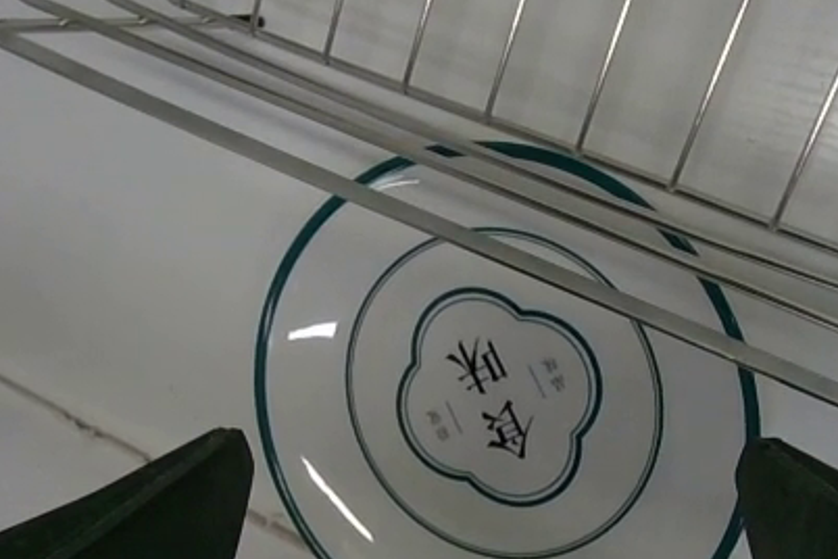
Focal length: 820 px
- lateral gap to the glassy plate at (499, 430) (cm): 0.2 right
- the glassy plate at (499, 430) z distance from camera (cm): 28.2
